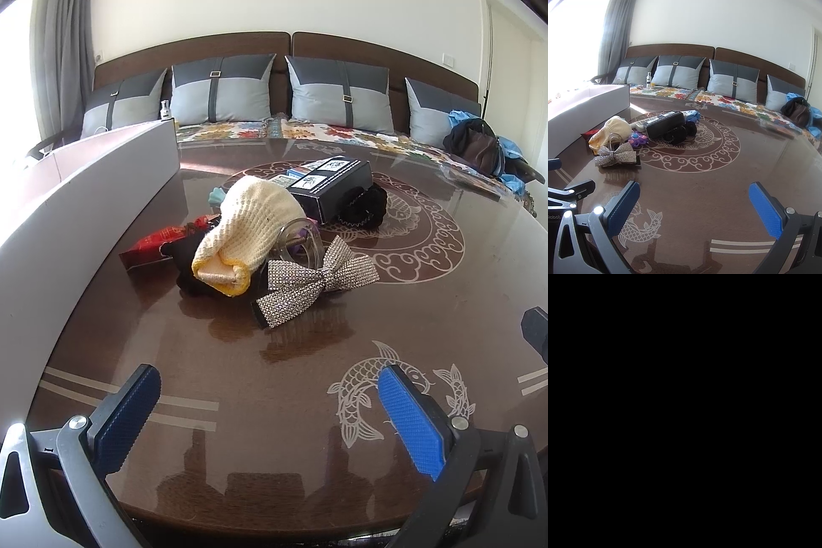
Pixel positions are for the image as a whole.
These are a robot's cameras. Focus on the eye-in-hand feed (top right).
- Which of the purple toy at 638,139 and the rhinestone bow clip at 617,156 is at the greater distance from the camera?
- The purple toy
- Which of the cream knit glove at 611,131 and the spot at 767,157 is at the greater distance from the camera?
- The spot at 767,157
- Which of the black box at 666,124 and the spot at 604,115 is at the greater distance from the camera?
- The spot at 604,115
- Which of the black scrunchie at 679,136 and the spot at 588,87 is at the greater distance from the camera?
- The spot at 588,87
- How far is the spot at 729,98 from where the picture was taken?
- Around 1191 mm
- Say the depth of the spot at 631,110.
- Around 500 mm
